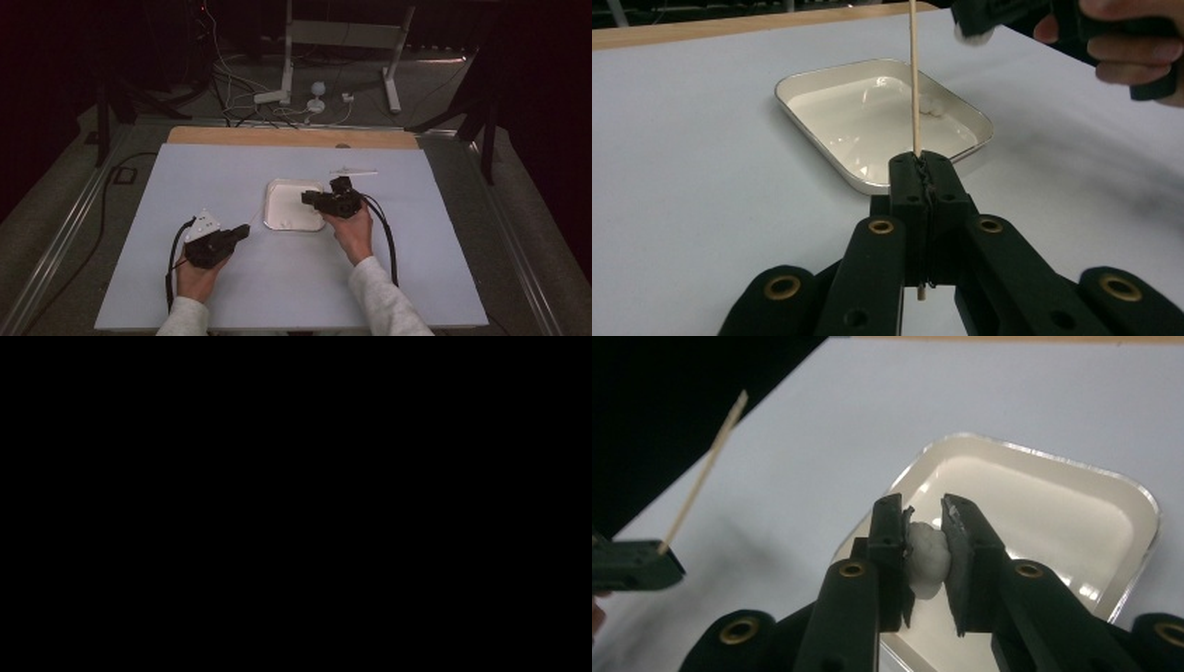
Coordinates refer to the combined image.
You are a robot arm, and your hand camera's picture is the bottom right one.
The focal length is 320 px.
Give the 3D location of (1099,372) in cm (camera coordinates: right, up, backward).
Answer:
(16.5, 10.3, -24.3)

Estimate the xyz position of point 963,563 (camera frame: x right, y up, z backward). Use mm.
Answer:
(19, -15, -80)

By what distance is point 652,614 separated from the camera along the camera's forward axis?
0.287 meters

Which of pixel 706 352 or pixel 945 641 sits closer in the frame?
pixel 945 641

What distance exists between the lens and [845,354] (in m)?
0.444

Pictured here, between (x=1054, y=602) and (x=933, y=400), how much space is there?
273 mm

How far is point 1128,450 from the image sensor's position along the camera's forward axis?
0.644 ft

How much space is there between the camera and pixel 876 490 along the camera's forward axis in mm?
265

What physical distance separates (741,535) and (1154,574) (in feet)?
1.016

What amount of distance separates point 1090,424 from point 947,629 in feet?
0.565

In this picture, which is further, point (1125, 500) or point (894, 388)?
point (894, 388)

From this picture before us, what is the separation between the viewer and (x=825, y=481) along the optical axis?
0.298 meters

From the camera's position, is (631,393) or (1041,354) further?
(631,393)

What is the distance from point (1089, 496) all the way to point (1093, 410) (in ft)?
0.259

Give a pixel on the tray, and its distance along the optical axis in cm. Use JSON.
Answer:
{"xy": [1142, 549], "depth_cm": 14.8}

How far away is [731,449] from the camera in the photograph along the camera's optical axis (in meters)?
0.413

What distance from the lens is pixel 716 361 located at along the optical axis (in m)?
0.616

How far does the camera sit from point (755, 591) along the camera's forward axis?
0.254 meters

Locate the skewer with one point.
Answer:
(703, 474)
